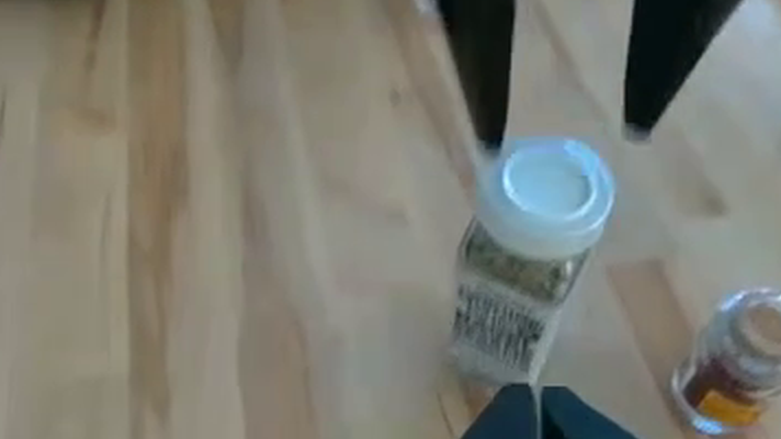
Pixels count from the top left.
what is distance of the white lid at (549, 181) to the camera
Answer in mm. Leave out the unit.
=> 235
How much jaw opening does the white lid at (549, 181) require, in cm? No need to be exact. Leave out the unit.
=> 4
